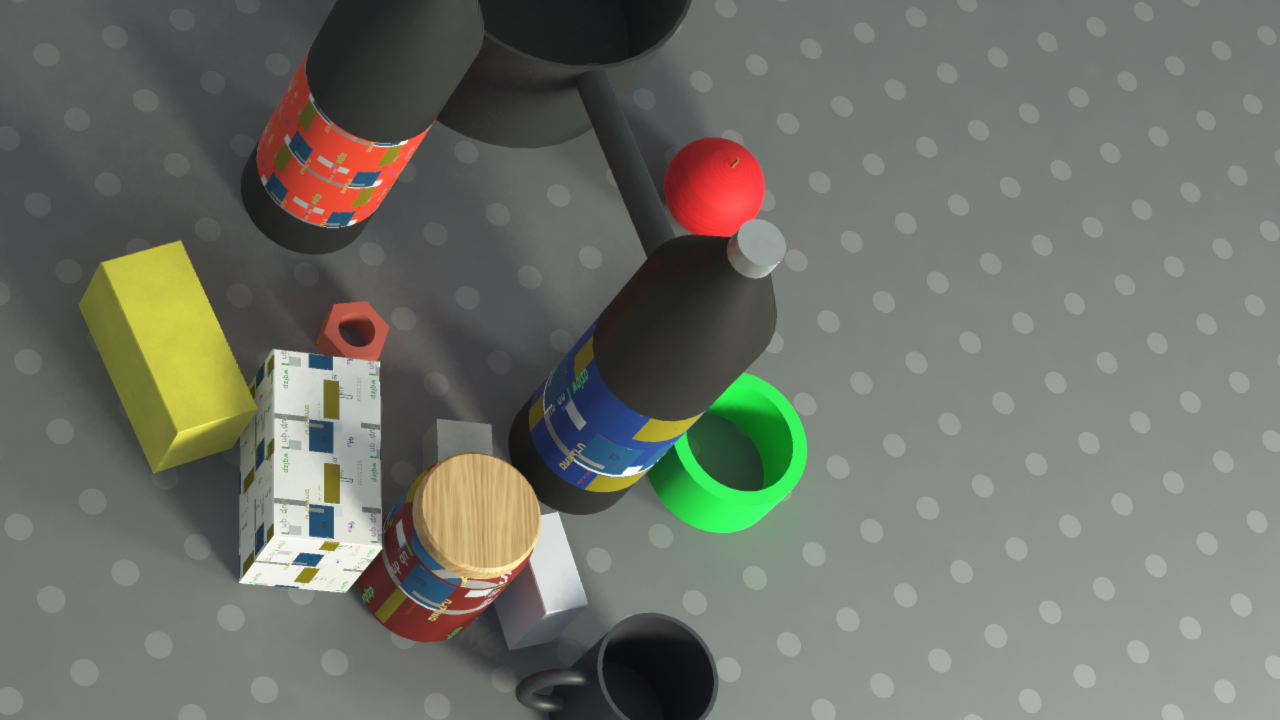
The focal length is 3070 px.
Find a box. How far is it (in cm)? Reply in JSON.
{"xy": [311, 472], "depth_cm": 184.4}
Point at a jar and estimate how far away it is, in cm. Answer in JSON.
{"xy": [451, 546], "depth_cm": 180.9}
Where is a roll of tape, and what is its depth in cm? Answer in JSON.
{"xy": [771, 443], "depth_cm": 204.5}
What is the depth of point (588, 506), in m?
1.979
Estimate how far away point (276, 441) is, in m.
1.844
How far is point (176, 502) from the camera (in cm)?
189.0
